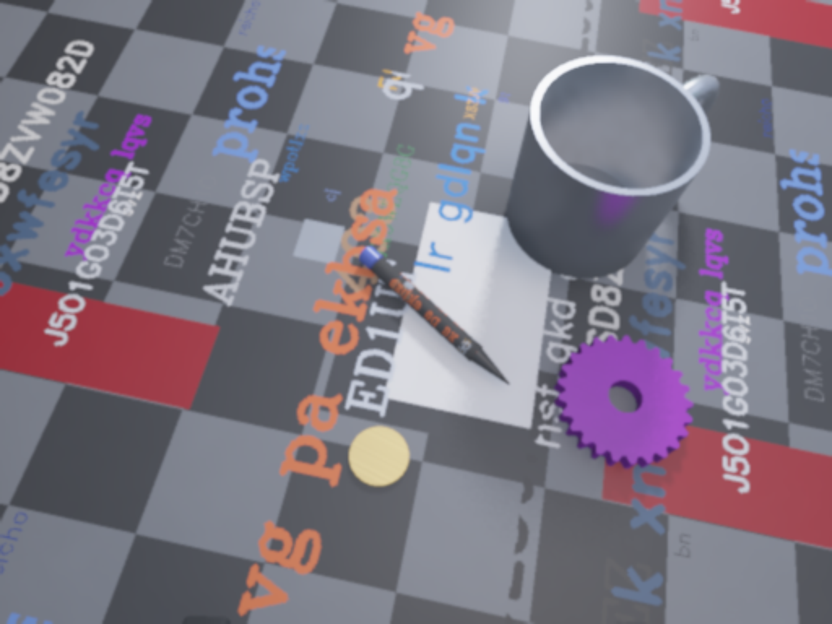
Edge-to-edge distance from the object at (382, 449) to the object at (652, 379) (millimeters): 69 mm
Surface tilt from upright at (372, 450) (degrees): 90 deg
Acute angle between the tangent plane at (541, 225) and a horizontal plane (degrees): 88 deg
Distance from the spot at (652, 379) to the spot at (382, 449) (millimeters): 126 mm
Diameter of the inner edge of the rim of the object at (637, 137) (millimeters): 72 mm
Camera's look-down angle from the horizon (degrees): 63 deg
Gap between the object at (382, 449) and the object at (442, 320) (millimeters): 47 mm
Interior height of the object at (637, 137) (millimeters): 70 mm
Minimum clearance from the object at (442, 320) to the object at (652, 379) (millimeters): 21 mm
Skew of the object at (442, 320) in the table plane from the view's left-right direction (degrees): 45 deg
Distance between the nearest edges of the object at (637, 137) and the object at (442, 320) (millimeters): 56 mm
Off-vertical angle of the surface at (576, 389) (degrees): 90 deg
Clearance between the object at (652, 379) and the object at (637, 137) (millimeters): 35 mm
